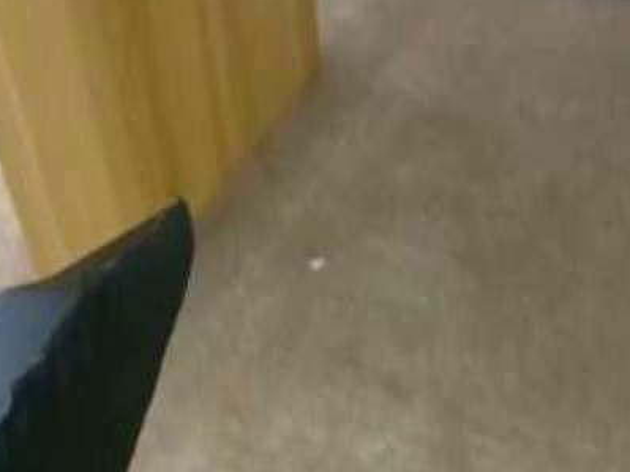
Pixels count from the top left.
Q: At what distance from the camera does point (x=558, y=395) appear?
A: around 0.590 metres
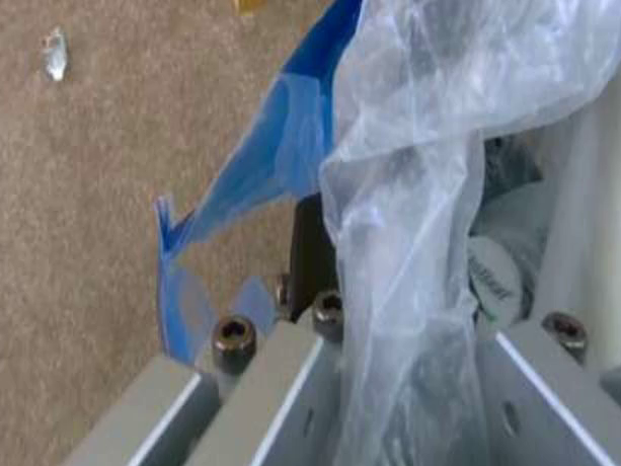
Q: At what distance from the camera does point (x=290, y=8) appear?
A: around 0.490 metres
